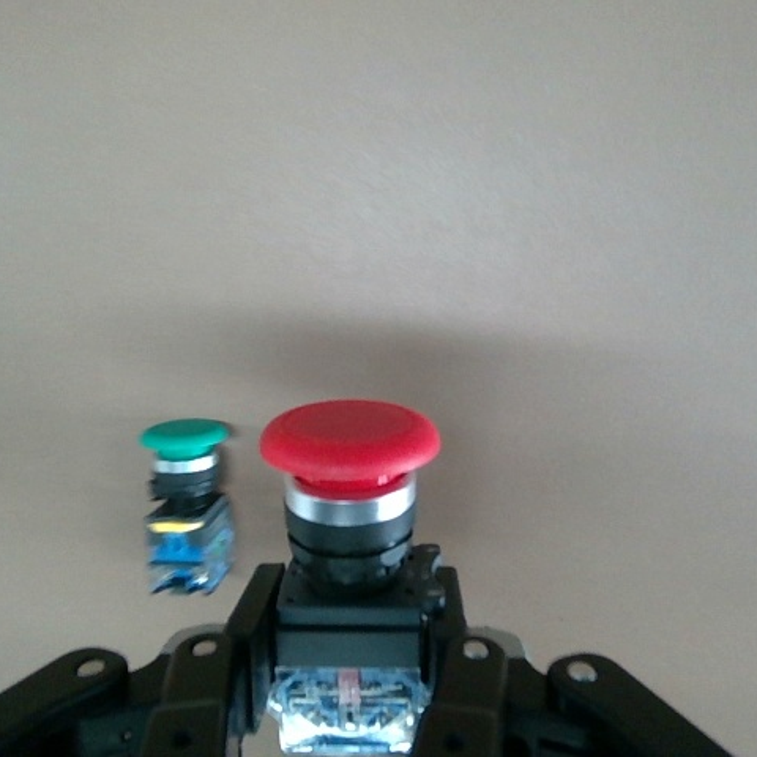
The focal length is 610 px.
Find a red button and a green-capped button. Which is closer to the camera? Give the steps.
Red button: at (344, 448), depth ≈ 12.6 cm
Green-capped button: at (186, 437), depth ≈ 27.6 cm
Depths: 12.6 < 27.6
Closer: red button
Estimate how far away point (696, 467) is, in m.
0.30
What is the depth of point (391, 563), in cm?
13.2
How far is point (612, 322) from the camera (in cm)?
29.0
